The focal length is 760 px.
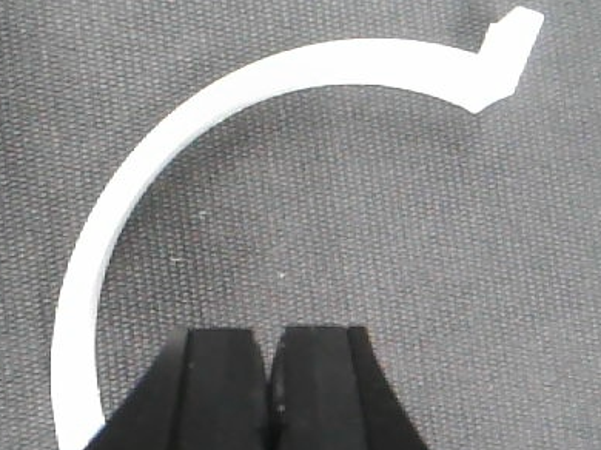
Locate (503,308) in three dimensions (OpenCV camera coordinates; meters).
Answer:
(0.058, 0.024, 0.228)

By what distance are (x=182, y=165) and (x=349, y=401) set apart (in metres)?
0.13

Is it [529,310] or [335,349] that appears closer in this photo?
[335,349]

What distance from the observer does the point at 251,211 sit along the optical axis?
21.4 centimetres

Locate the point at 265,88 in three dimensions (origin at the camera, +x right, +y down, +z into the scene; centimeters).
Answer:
(-0.9, -3.5, 19.6)

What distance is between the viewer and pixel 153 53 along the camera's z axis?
0.21 metres

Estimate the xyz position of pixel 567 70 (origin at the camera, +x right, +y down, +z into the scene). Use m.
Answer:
(0.079, -0.046, 0.230)

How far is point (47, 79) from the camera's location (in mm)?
203

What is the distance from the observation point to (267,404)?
94 millimetres

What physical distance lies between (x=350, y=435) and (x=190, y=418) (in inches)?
0.72

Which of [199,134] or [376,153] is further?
[376,153]

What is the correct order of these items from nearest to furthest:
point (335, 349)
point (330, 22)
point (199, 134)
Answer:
point (335, 349), point (199, 134), point (330, 22)

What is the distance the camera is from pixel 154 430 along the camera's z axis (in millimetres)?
84

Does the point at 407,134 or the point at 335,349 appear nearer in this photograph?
the point at 335,349

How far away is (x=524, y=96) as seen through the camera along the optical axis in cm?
22.8

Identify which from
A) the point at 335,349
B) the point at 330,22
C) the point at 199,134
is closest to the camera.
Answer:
the point at 335,349

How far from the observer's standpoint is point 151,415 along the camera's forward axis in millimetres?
87

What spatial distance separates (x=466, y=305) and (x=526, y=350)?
2.2cm

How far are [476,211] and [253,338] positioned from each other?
0.14m

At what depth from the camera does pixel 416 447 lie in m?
0.09

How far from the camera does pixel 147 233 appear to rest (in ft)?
0.69

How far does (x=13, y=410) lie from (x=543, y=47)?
0.18m

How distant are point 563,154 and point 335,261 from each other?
2.97 inches
